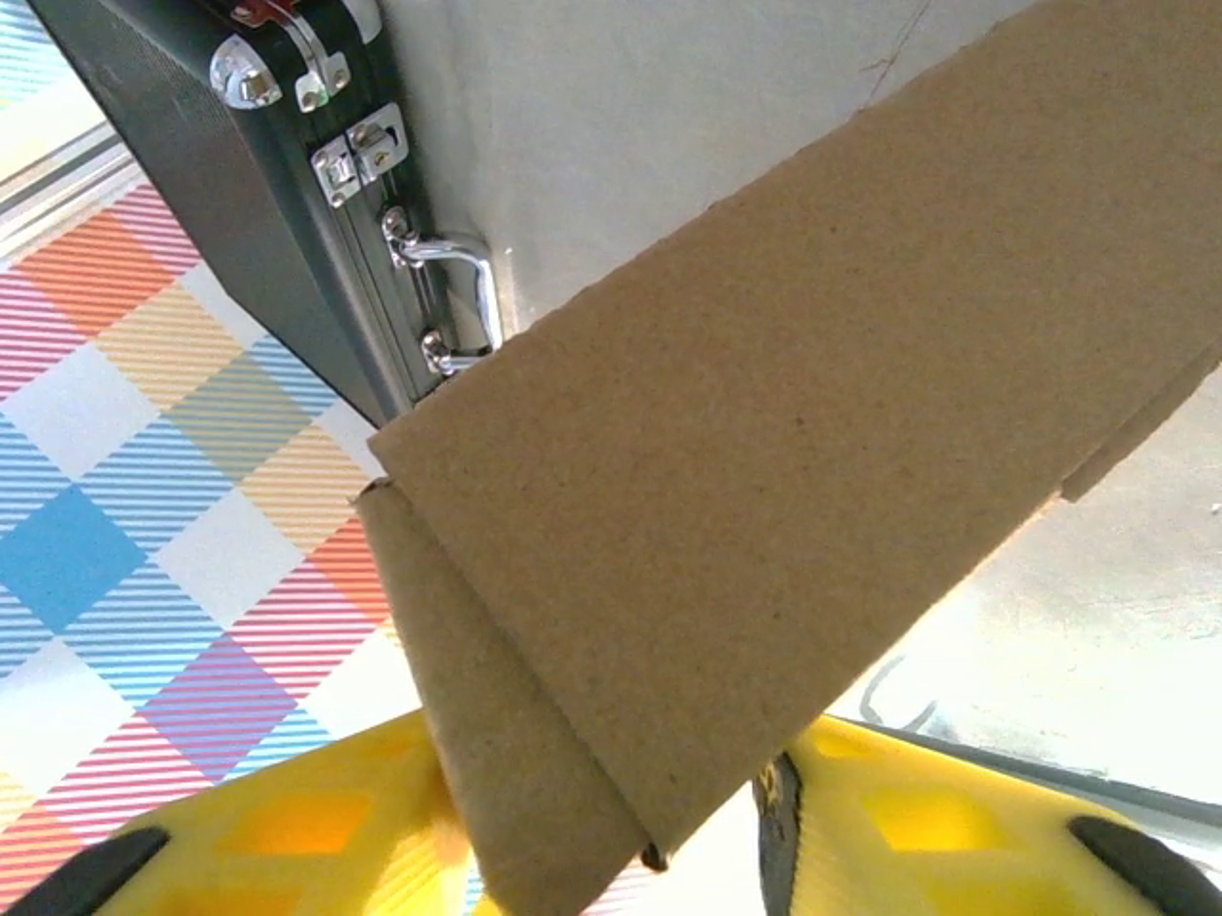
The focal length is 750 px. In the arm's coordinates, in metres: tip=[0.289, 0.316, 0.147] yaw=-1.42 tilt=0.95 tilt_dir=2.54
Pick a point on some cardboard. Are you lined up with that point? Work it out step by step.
Cardboard: pixel (655, 529)
Spot straight below the gripper: (1115, 173)
Gap right in the picture ~ -0.009 m
Gap up in the picture ~ 0.027 m (measured parallel to the ground, though from here the point appears below the landing spot)
Picture right, in the arm's axes = (cos(yaw), sin(yaw)) = (cos(-1.42), sin(-1.42)) = (0.150, -0.989)
Picture up, in the arm's axes = (-sin(yaw), cos(yaw)) = (0.989, 0.150)
Move = gap right * picture right + gap up * picture up = -0.009 * (0.150, -0.989) + 0.027 * (0.989, 0.150) = (0.025, 0.013) m
Goal = tip + move = (0.289, 0.316) + (0.025, 0.013) = (0.314, 0.329) m
Length of the move = sqrt(0.025**2 + 0.013**2) = 0.028 m
Lined up (within 0.02 m)? 0.028 >= 0.02, so no
